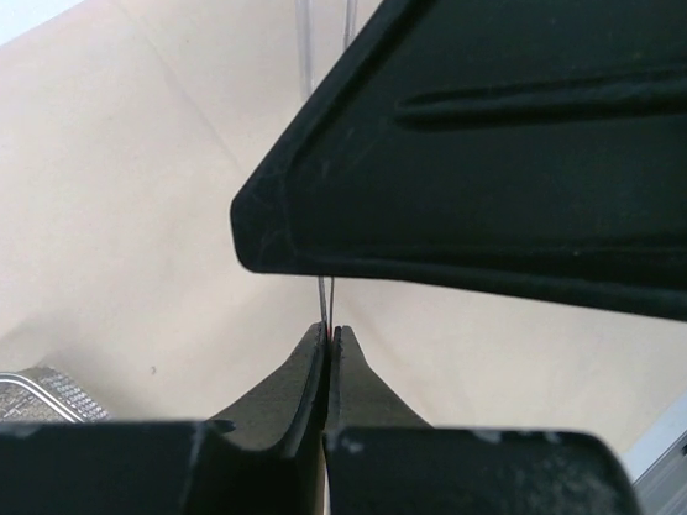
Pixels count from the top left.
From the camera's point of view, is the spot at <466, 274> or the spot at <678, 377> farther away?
the spot at <678, 377>

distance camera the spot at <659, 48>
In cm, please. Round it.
6 cm

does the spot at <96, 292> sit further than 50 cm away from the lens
no

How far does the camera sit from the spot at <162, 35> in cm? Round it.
41 cm

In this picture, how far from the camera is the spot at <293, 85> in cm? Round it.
43 cm

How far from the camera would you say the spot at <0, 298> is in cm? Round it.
36 cm

